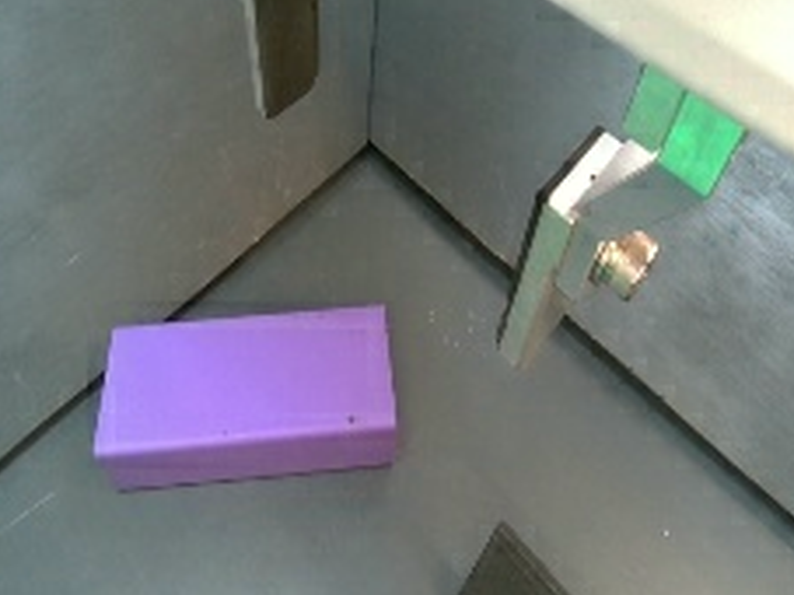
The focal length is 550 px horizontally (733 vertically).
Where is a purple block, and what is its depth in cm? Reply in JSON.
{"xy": [288, 393], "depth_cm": 28.2}
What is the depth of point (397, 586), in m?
0.272
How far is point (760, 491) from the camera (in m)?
0.293
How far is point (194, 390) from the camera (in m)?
0.283
